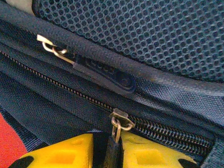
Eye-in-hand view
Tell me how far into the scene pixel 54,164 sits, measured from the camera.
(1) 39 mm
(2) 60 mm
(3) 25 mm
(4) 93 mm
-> 2
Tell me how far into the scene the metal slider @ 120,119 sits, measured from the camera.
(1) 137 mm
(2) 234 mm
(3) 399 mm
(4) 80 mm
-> 4
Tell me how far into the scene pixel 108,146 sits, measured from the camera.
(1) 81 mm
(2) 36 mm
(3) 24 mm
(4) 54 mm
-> 1
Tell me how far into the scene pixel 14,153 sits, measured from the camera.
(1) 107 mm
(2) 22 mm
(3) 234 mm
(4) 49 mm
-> 1
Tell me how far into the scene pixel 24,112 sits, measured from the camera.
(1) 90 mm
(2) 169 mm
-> 1
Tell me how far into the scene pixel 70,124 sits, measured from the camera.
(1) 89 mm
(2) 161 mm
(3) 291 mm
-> 1
